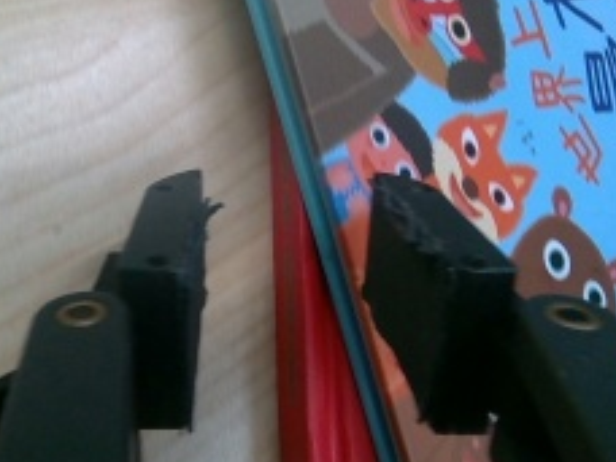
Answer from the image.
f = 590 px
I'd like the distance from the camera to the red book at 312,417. Close to 4.6 in.
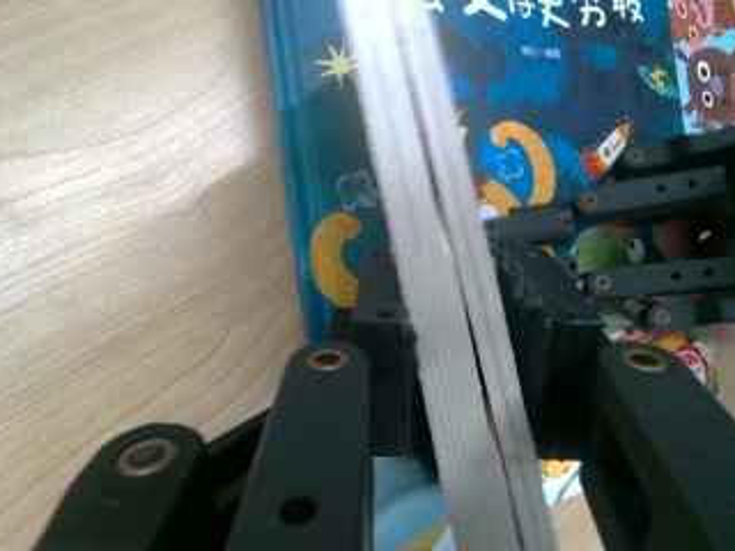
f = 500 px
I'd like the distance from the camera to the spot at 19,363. Close to 6.9 in.
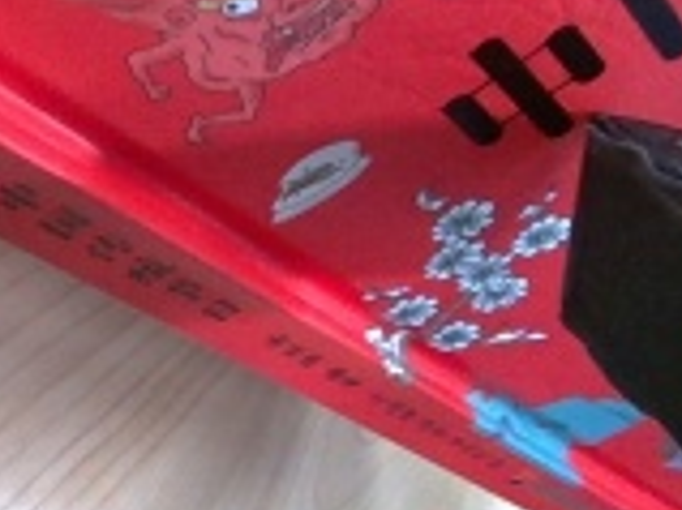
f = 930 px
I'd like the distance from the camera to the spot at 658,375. Close to 3.7 in.
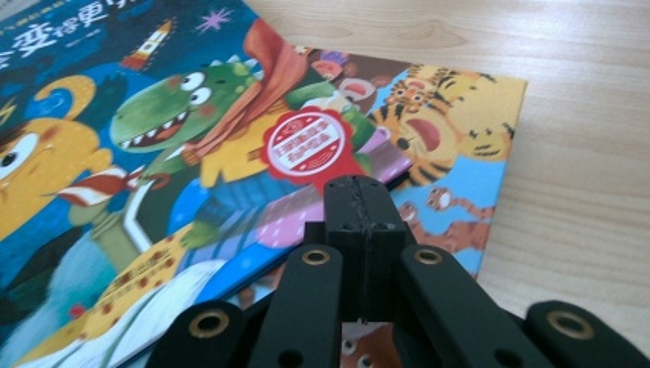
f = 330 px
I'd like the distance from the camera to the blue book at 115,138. Close to 6.1 in.
